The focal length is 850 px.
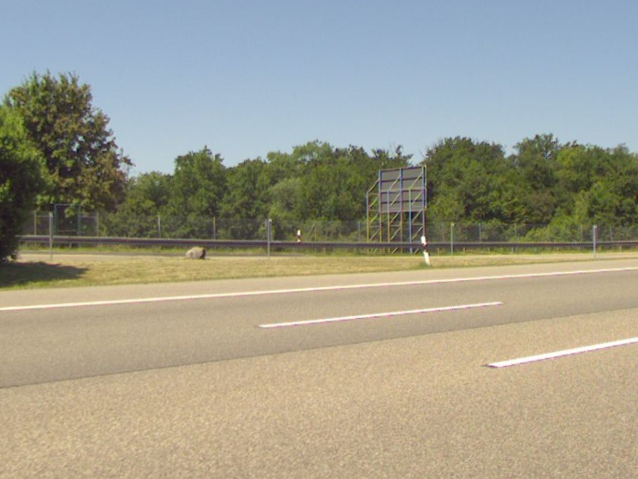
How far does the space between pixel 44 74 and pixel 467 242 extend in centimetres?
2565

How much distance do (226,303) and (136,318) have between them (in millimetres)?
2462

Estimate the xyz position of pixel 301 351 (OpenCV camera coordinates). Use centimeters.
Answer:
(-22, 119, 943)

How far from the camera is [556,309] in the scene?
14459 millimetres

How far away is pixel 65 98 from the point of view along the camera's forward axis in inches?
1696

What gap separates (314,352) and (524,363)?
2.19 m

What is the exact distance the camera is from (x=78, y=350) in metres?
9.13

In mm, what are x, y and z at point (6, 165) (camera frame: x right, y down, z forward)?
(-8891, -2011, 23419)

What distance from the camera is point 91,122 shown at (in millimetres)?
44051

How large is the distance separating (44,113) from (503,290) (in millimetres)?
30837

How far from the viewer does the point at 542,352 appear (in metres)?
9.77

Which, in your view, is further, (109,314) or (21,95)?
(21,95)

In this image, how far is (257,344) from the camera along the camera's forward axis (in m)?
10.1

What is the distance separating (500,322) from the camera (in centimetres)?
1266

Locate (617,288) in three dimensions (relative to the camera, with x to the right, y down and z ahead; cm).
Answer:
(644, 101, 1918)

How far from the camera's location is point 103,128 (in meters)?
43.3

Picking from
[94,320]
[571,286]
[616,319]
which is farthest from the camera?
[571,286]

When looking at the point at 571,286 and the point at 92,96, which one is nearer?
the point at 571,286

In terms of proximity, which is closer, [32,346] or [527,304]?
[32,346]

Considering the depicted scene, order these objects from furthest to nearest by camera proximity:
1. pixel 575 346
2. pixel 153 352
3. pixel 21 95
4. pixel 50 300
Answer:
pixel 21 95 > pixel 50 300 > pixel 575 346 > pixel 153 352

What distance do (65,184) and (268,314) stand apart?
30607mm

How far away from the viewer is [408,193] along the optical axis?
171 ft

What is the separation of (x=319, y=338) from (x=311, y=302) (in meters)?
4.49
